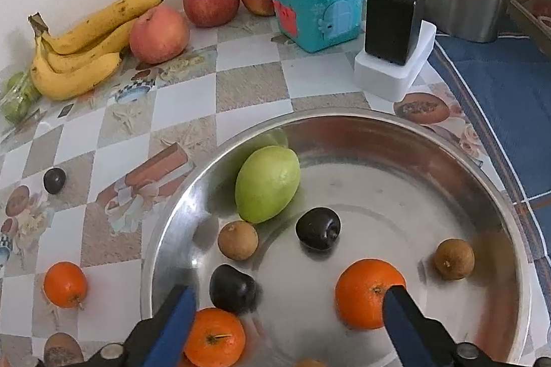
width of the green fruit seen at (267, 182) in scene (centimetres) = 3.7
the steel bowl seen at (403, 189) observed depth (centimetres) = 20.5
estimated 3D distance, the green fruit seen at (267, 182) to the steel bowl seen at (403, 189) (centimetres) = 9.6
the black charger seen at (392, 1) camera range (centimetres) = 17.4
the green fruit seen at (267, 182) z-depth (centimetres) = 18.6
